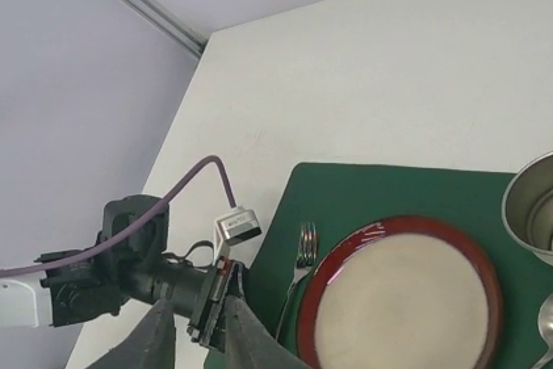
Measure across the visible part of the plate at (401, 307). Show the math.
Physical size ≈ 19.4 cm
Opposite edges: (300, 310), (501, 310)
Apparent size = 501 - 300 = 201 px
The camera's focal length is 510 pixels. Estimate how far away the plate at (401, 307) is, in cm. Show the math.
Distance from the camera = focal length · physical size / apparent size = 510 · 19.4 / 201 = 49.2 cm
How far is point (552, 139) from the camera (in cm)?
43.4
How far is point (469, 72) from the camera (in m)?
0.519
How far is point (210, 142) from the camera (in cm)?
84.4
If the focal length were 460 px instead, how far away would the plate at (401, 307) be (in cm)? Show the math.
Distance from the camera = focal length · physical size / apparent size = 460 · 19.4 / 201 = 44.4 cm
